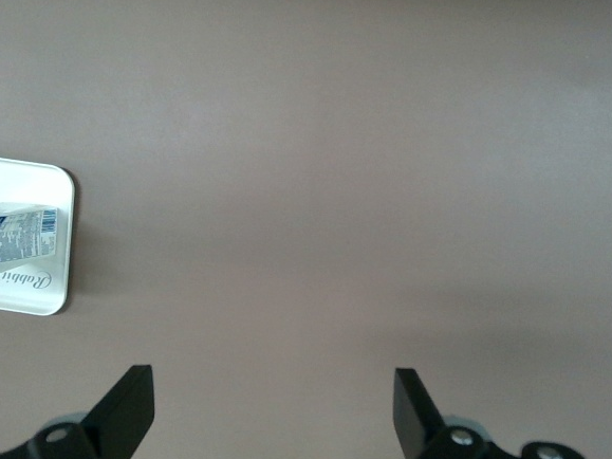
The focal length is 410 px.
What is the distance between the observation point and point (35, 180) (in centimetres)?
57.7

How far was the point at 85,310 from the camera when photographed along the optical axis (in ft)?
1.977

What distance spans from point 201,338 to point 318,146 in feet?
1.069

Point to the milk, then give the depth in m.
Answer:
(7, 243), 0.504 m

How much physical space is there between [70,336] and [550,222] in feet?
2.340

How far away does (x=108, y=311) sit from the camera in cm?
60.1

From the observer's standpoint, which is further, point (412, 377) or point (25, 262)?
point (25, 262)

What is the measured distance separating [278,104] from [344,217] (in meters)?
0.179

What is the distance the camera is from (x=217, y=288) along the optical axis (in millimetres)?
590

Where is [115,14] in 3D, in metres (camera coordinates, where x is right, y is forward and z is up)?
(-0.260, 0.553, 0.294)

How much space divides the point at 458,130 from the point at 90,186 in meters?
0.521

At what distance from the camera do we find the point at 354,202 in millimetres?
569

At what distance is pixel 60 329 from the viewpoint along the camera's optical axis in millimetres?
607

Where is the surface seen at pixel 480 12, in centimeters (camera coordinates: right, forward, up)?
(23.0, 53.5, 28.7)

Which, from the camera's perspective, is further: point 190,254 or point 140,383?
point 190,254

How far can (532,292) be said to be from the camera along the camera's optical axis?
573 mm

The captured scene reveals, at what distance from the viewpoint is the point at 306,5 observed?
0.542m
